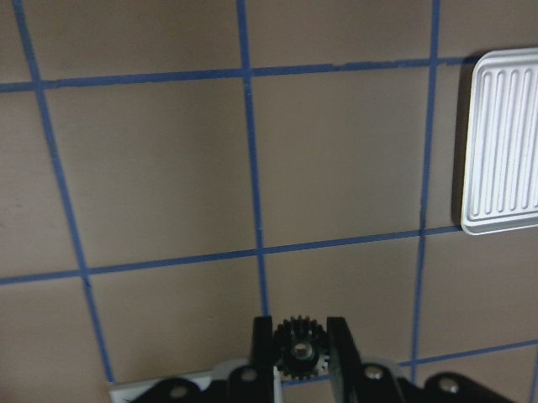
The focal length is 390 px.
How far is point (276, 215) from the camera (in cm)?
53.7
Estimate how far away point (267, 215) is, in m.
0.535
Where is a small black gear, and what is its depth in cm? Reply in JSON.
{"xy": [301, 344], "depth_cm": 15.0}
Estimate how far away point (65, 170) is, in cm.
48.0
